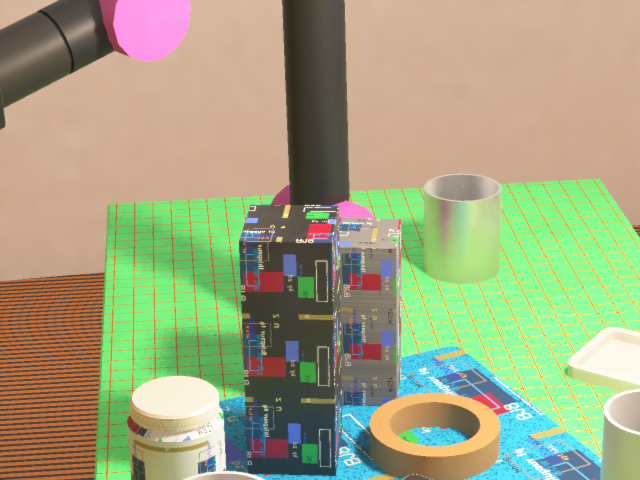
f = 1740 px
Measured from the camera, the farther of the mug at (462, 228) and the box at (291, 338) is the mug.
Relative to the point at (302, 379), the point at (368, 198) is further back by sixty centimetres.
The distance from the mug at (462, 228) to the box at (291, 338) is forty-two centimetres.
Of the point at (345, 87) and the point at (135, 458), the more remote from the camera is the point at (345, 87).
